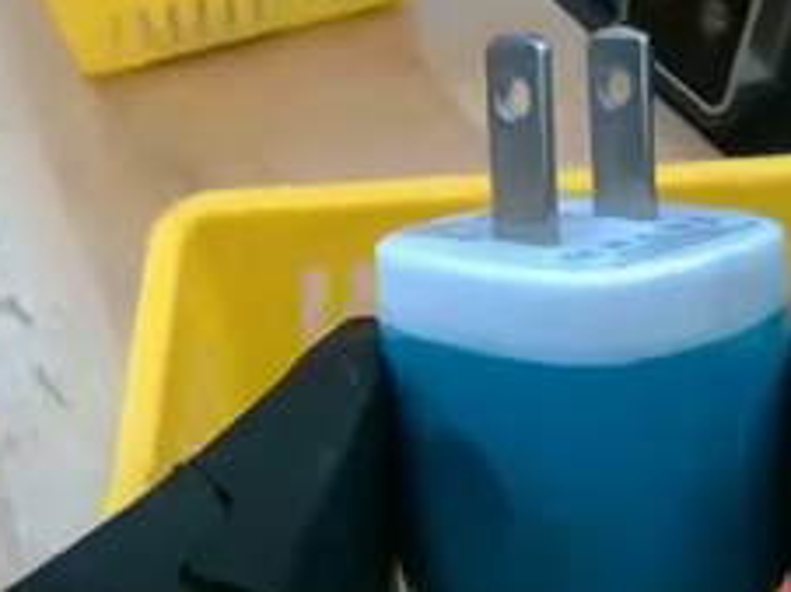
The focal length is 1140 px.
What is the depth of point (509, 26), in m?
0.317
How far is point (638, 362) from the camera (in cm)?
8.2
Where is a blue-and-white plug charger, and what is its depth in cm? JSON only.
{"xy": [586, 317], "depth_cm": 8.1}
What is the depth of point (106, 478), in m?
0.201
